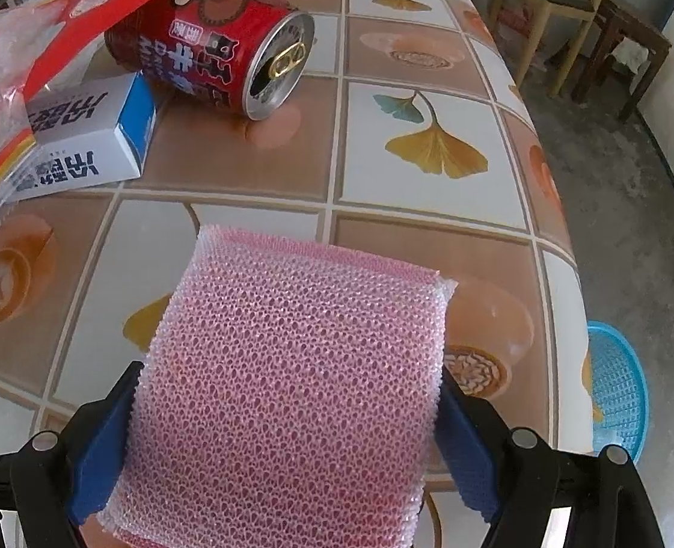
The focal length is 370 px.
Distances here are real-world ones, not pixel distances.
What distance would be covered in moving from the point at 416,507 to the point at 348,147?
151 millimetres

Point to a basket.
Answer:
[617,388]

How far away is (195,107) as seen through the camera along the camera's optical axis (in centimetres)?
17.9

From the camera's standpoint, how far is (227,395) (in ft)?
0.291

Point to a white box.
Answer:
(88, 142)

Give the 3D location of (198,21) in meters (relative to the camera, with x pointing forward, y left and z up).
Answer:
(0.123, 0.055, 0.108)

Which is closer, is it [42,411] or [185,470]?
[185,470]

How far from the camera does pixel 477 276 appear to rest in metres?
0.145

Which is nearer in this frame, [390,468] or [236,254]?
[390,468]

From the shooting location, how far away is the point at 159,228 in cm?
14.2

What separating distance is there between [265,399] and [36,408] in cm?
9.8

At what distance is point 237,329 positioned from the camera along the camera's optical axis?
0.097m

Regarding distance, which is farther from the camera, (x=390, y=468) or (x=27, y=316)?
(x=27, y=316)

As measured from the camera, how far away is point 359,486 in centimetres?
8.1

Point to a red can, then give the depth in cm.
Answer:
(214,52), 12.8 cm

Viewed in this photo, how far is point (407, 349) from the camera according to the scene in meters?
0.098

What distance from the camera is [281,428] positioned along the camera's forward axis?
86 mm

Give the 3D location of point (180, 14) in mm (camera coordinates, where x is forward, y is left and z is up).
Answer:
(122, 64, 114)

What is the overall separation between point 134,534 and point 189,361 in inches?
2.15

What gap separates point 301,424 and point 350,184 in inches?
4.22

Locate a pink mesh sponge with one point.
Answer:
[286, 412]
